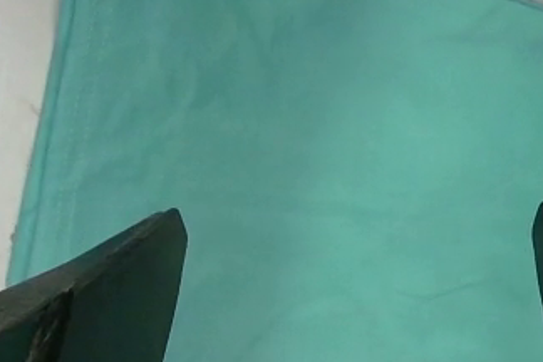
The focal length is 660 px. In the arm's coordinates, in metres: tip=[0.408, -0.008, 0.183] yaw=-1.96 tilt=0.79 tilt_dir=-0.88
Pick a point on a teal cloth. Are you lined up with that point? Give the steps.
Teal cloth: pixel (359, 119)
Where the gripper would land if lowered vertically: (200, 113)
Offset right in the image ≈ 0.080 m
Offset up in the image ≈ -0.009 m
Image right, in the arm's axes = (cos(yaw), sin(yaw)) = (cos(-1.96), sin(-1.96)) = (-0.379, -0.925)
Image up, in the arm's axes = (-sin(yaw), cos(yaw)) = (0.925, -0.379)
Move = offset right * image right + offset up * image up = 0.080 * (-0.379, -0.925) + (-0.009) * (0.925, -0.379) = (-0.039, -0.071) m
New position = tip + move = (0.408, -0.008) + (-0.039, -0.071) = (0.369, -0.079) m
Length of the move = sqrt((-0.039)^2 + (-0.071)^2) = 0.081 m
Lined up (within 0.02 m)? 0.081 >= 0.02, so no
